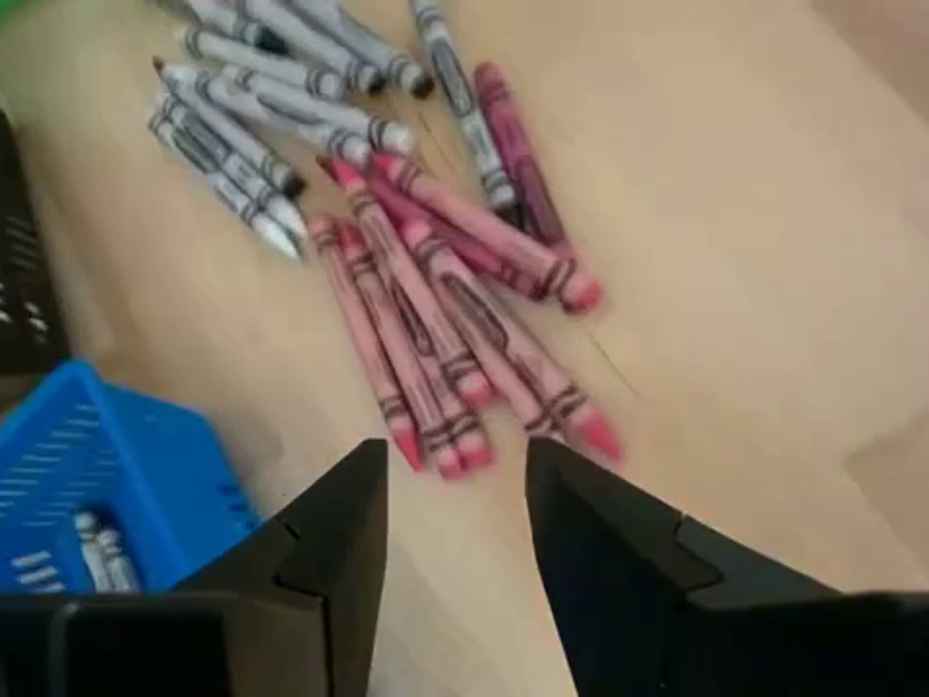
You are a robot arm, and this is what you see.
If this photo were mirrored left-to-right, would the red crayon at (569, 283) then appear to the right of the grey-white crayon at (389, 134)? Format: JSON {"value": "no"}
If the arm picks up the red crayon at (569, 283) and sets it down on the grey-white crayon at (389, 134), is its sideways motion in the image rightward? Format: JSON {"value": "no"}
